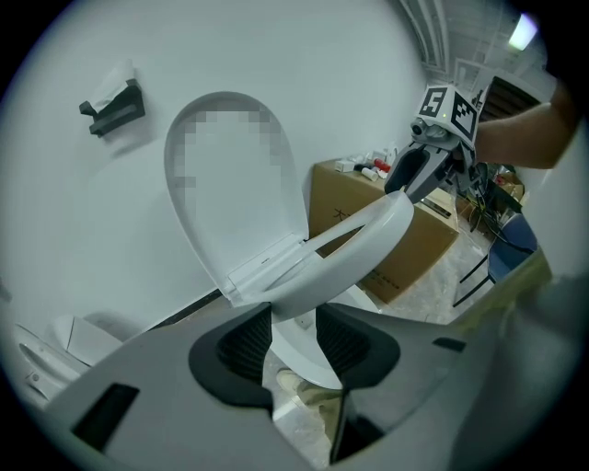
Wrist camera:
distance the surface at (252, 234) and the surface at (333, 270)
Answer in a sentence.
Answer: distance from the surface at (252, 234) to the surface at (333, 270) is roughly 40 centimetres
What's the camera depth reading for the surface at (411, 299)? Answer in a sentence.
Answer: From the look of it, the surface at (411, 299) is 80 centimetres from the camera.
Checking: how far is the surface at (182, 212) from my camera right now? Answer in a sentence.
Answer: The surface at (182, 212) is at a depth of 28 centimetres.
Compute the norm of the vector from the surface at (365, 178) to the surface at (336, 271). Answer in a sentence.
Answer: The distance separating the surface at (365, 178) and the surface at (336, 271) is roughly 74 centimetres.
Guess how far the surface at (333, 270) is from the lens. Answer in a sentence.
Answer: The surface at (333, 270) sits 9 centimetres from the camera.
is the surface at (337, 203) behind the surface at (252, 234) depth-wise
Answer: Yes
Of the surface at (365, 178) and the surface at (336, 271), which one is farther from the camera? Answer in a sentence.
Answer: Of the surface at (336, 271) and the surface at (365, 178), the camera is farther from the surface at (365, 178).
